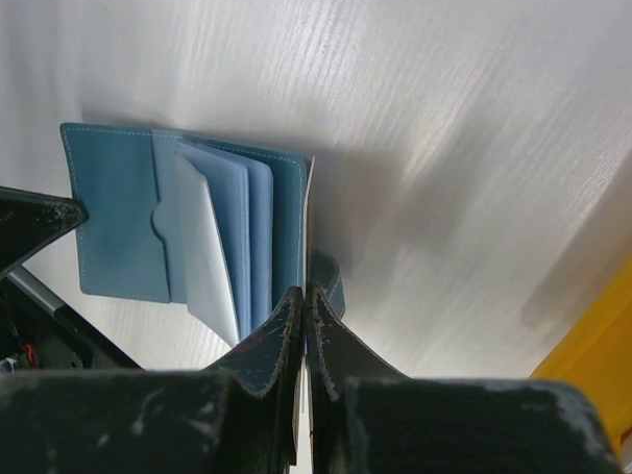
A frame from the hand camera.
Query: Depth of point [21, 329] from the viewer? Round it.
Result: About 35 centimeters
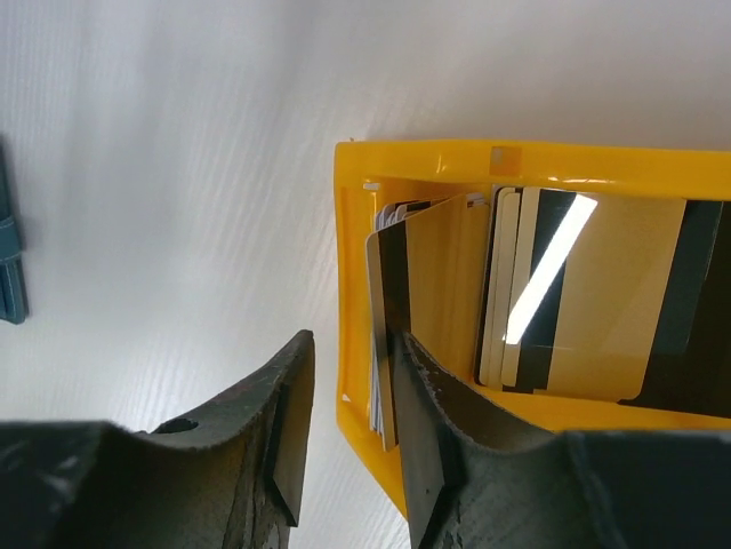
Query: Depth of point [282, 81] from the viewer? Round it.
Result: About 19 centimeters
